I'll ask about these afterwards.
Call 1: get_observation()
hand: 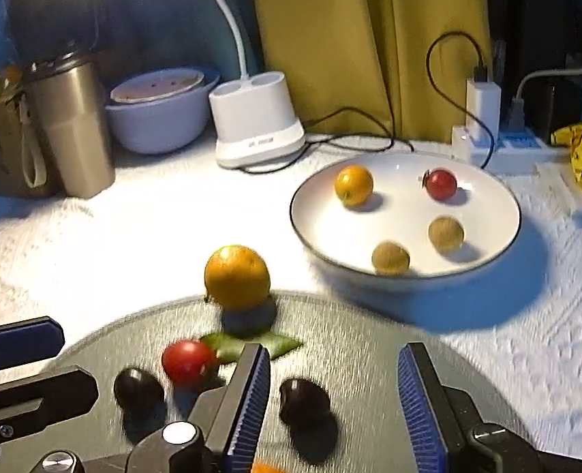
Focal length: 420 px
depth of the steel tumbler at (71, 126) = 38.5 cm
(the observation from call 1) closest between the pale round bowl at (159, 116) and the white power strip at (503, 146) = the white power strip
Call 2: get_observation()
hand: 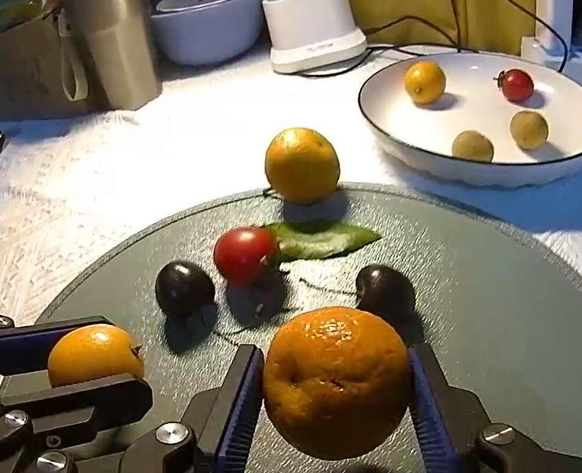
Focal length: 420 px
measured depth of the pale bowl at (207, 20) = 40.0 cm
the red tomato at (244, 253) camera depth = 19.2 cm
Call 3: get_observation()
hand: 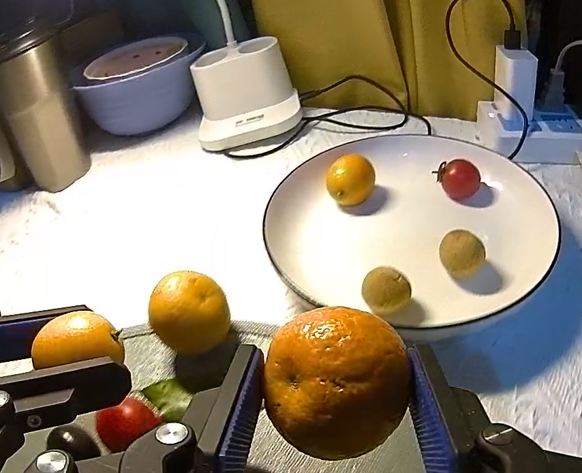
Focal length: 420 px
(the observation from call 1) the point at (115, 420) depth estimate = 21.4 cm
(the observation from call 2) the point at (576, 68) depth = 30.4 cm
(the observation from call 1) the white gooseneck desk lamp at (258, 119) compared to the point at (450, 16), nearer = the point at (450, 16)
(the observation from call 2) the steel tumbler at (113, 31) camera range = 35.2 cm
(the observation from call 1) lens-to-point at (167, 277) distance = 31.9 cm
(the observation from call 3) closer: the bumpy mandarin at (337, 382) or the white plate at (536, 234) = the bumpy mandarin
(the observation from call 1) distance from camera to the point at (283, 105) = 47.4 cm
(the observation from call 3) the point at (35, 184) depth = 39.4 cm
